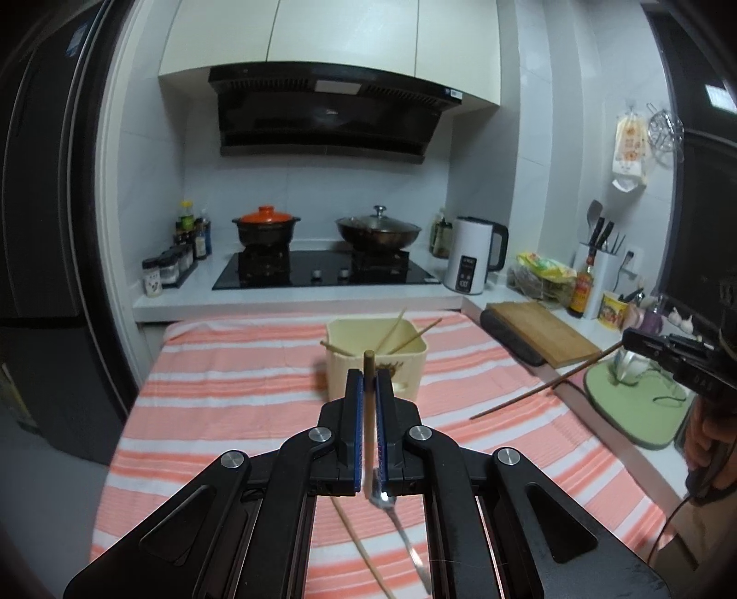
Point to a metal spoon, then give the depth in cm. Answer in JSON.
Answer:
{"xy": [401, 530], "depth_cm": 27.7}

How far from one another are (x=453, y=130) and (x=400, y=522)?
152.9cm

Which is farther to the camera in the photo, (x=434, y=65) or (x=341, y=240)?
(x=341, y=240)

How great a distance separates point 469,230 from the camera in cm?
82.8

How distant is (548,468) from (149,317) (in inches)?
39.52

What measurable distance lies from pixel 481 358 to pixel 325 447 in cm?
65.8

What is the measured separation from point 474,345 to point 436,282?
1.060ft

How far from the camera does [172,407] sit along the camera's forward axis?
1.356ft

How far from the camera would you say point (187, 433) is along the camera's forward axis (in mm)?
369

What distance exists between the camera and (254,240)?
90.3cm

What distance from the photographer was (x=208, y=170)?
1.012m

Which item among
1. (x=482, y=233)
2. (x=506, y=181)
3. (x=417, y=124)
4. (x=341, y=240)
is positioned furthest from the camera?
(x=341, y=240)

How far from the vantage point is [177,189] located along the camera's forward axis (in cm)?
93.0

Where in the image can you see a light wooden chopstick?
(369, 369)

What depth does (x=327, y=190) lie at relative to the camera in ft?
3.951

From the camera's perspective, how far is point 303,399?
1.618 feet

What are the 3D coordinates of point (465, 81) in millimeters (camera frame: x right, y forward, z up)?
(373, 775, 835)

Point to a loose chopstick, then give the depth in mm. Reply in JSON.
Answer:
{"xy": [359, 549], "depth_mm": 249}

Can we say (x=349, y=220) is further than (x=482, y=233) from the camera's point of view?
Yes

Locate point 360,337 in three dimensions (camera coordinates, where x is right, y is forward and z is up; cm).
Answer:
(-0.9, 55.0, -6.4)
